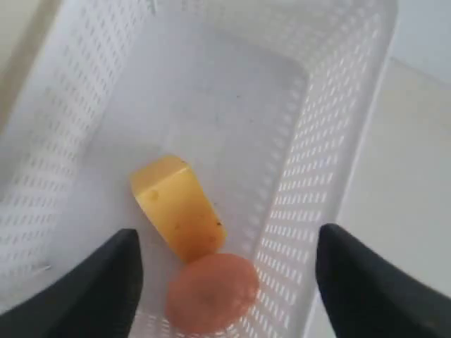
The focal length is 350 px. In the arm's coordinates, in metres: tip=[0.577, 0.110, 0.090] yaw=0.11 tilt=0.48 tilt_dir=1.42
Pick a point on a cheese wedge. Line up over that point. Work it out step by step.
Cheese wedge: pixel (176, 207)
Spot straight below the gripper: (204, 227)
Offset right in the image ≈ -0.017 m
Offset up in the image ≈ 0.012 m
Image right, in the arm's axes = (cos(yaw), sin(yaw)) = (cos(0.11), sin(0.11)) = (0.994, 0.110)
Image up, in the arm's axes = (-sin(yaw), cos(yaw)) = (-0.110, 0.994)
Move = offset right × image right + offset up × image up = -0.017 × (0.994, 0.110) + 0.012 × (-0.110, 0.994) = (-0.018, 0.010) m
New position = tip + move = (0.577, 0.110) + (-0.018, 0.010) = (0.559, 0.120) m
Distance to move = √((-0.018)² + 0.010²) = 0.021 m
Lined up already (within 0.02 m)? 0.021 ≥ 0.02, so no
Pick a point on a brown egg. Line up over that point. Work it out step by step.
Brown egg: pixel (211, 293)
Spot straight below the gripper: (204, 227)
Offset right in the image ≈ 0.003 m
Offset up in the image ≈ -0.034 m
Image right, in the arm's axes = (cos(yaw), sin(yaw)) = (cos(0.11), sin(0.11)) = (0.994, 0.110)
Image up, in the arm's axes = (-sin(yaw), cos(yaw)) = (-0.110, 0.994)
Move = offset right × image right + offset up × image up = 0.003 × (0.994, 0.110) + (-0.034) × (-0.110, 0.994) = (0.007, -0.033) m
New position = tip + move = (0.577, 0.110) + (0.007, -0.033) = (0.584, 0.077) m
Distance to move = √(0.007² + (-0.033)²) = 0.034 m
Lined up already (within 0.02 m)? 0.034 ≥ 0.02, so no
